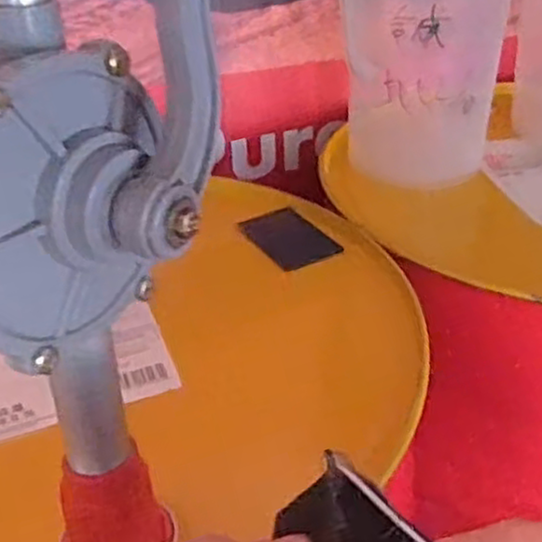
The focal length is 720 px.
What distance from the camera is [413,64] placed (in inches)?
28.62

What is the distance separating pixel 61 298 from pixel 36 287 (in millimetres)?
13

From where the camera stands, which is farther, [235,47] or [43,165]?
[235,47]

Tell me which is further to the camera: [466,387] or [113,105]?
[466,387]

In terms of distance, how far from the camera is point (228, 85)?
0.926 meters

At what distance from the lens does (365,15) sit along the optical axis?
2.306 ft

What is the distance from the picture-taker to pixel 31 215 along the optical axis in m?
0.260

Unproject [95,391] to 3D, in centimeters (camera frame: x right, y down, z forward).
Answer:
(-8.4, 5.7, 35.9)

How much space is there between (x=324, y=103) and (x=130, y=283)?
71.5 cm

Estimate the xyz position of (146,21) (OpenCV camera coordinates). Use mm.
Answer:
(-141, -288, 828)

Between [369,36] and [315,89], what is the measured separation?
0.824 feet

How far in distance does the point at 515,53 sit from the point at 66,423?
2.646 ft

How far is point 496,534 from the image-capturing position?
0.260 m

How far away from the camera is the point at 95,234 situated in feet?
0.862

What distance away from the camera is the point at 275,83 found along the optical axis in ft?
3.115

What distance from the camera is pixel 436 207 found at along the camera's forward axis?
0.883 meters

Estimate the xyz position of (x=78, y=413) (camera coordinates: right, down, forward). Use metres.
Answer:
(-0.092, 0.069, 0.361)

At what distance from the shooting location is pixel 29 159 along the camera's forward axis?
0.252 meters

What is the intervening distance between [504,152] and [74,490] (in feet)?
2.256

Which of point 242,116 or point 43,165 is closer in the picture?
point 43,165

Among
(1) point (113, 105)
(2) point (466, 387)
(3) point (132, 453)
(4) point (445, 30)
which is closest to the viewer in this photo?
(1) point (113, 105)

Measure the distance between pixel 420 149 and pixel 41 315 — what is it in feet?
1.900

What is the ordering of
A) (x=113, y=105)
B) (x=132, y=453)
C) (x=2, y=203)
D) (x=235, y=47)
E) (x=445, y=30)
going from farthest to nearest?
(x=235, y=47)
(x=445, y=30)
(x=132, y=453)
(x=113, y=105)
(x=2, y=203)
